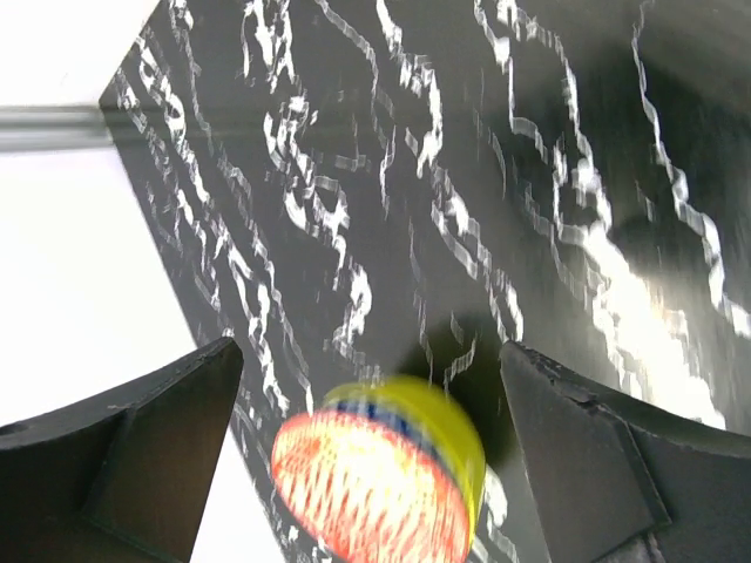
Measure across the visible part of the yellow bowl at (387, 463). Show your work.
Real size ≈ 12.5 cm
Opposite edges: (271, 469), (486, 469)
Apparent size = 486 − 271 = 215 px
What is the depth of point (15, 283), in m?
0.39
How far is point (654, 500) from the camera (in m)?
0.07
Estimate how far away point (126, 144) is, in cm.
43.9
